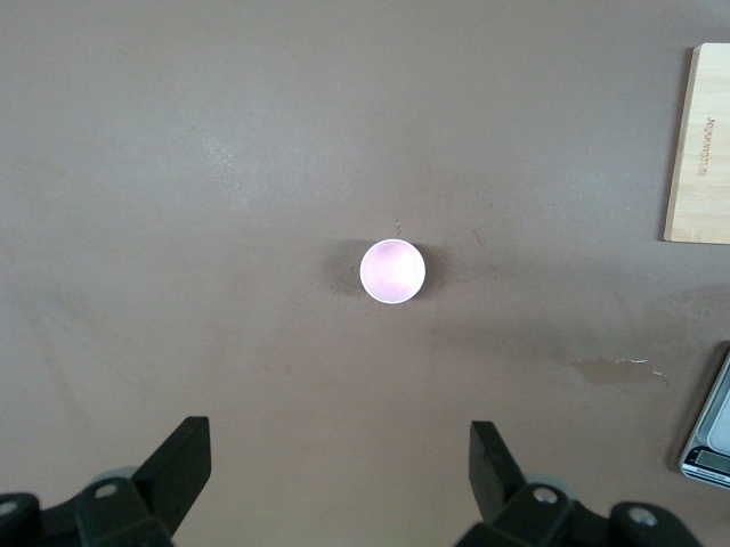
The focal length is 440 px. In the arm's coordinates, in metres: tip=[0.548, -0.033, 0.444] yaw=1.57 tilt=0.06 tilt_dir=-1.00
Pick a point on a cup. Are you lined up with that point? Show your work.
Cup: at (391, 271)
Going straight down, the gripper lands at: (375, 290)
Gap right in the image ≈ 0.020 m
Gap up in the image ≈ 0.020 m
Image right, in the arm's axes = (cos(yaw), sin(yaw)) = (cos(1.57), sin(1.57)) = (0.001, 1.000)
Image up, in the arm's axes = (-sin(yaw), cos(yaw)) = (-1.000, 0.001)
Move = gap right × image right + gap up × image up = 0.020 × (0.001, 1.000) + 0.020 × (-1.000, 0.001) = (-0.020, 0.020) m
Target = tip + move = (0.548, -0.033) + (-0.020, 0.020) = (0.528, -0.013) m
Length of the move = √((-0.020)² + 0.020²) = 0.028 m
Lined up (within 0.02 m)? 0.028 ≥ 0.02, so no
